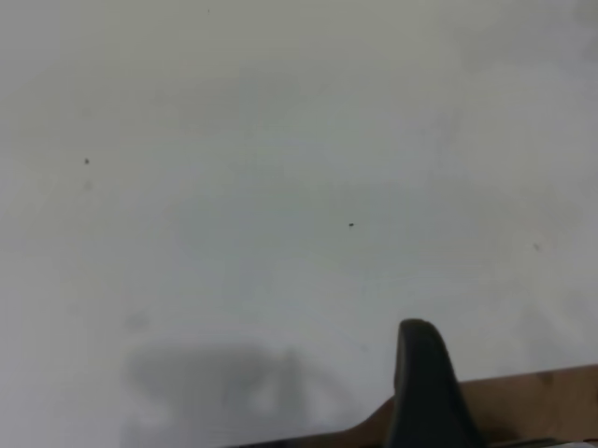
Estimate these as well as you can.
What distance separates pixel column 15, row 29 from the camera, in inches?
18.0 in

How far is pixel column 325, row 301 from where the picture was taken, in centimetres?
44.3 cm

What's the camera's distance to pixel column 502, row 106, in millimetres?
491 mm

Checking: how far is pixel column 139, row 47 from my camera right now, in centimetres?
46.5 cm

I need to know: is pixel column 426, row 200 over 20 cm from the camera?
Yes

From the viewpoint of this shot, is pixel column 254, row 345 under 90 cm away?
Yes

